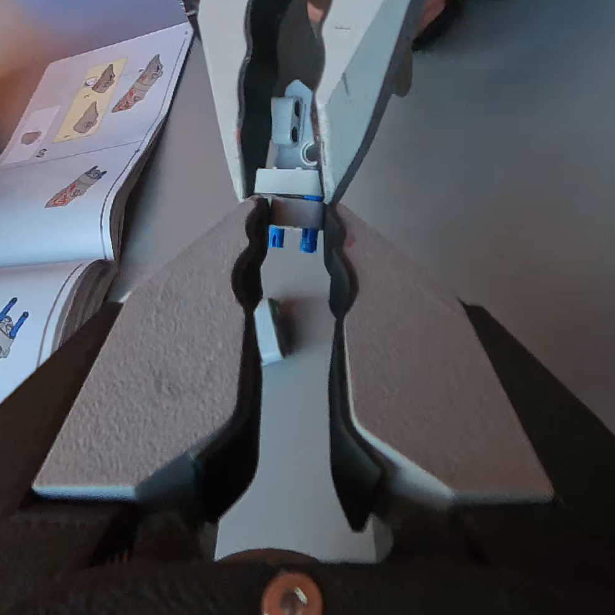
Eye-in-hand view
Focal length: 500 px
What is the depth value of the open instruction booklet at (61, 173)? Maybe 274 millimeters.
Judging from the image, how far is the open instruction booklet at (61, 173) from the small grey Lego sub-assembly at (293, 167)? Just about 189 millimeters.
What's the distance from my viewpoint to point (87, 432)? The camera is 73 millimeters from point (87, 432).
Now find how far point (484, 239) is from point (237, 290). Roughly 120 millimeters in a straight line.
